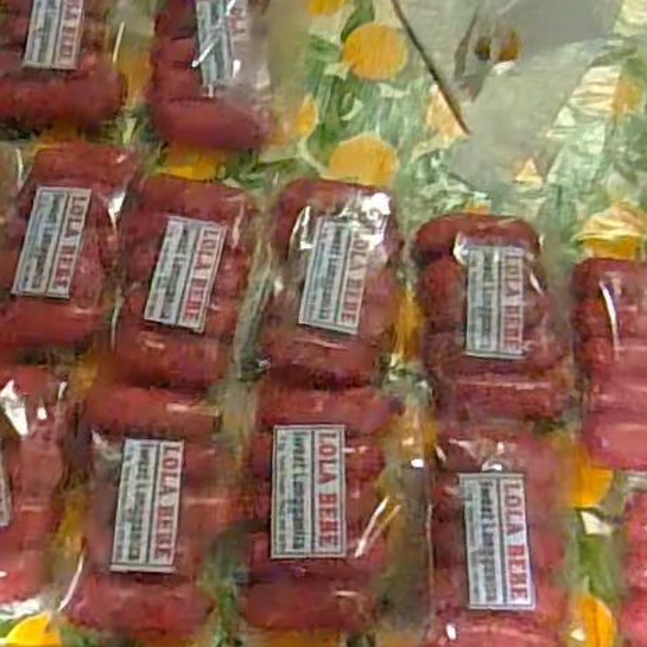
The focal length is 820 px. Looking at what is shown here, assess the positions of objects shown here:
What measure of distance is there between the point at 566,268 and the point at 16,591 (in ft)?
1.228

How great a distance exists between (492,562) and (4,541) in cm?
26.5

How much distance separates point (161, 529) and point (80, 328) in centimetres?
13.0

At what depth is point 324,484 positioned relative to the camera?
1.513 feet

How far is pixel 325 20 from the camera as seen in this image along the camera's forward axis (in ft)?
1.934

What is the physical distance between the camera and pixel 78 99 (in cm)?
54.2

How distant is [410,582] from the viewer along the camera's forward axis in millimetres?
459

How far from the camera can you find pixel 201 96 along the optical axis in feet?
1.767

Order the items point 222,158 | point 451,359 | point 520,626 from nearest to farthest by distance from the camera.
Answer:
point 520,626
point 451,359
point 222,158

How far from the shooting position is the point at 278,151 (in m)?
0.552

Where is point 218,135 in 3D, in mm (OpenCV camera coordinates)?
(-71, -127, 548)

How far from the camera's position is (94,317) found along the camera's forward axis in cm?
49.2

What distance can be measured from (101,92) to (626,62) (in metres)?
0.371

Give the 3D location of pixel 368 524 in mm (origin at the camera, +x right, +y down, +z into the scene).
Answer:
(25, 113, 469)

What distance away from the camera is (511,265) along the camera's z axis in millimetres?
512

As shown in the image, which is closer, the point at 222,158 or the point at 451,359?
the point at 451,359

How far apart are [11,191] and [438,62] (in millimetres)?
306

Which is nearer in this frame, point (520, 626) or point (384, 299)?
point (520, 626)

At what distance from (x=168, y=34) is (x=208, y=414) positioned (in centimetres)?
26.4

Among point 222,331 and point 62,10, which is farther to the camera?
point 62,10

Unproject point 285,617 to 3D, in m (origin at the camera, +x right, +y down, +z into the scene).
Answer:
(-0.021, 0.159, 0.454)

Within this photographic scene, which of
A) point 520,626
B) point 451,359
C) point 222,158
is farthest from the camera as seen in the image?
point 222,158

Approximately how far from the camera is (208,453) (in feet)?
1.554
